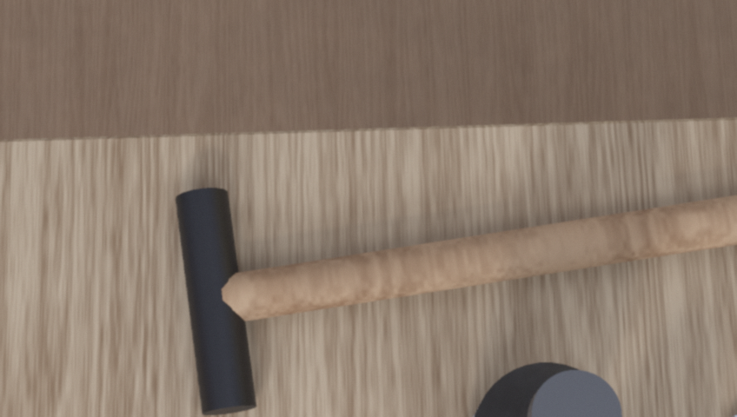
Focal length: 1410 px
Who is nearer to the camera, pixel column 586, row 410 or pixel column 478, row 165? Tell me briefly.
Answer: The closer one is pixel column 586, row 410.
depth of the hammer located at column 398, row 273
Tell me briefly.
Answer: I'd estimate 68.9 centimeters.
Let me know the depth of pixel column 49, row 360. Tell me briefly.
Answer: Looks like 70.9 centimeters.
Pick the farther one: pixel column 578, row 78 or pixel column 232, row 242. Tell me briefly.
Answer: That would be pixel column 578, row 78.
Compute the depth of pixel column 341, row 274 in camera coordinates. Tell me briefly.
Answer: Maybe 69.0 centimeters.
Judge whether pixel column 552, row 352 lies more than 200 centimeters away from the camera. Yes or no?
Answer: No
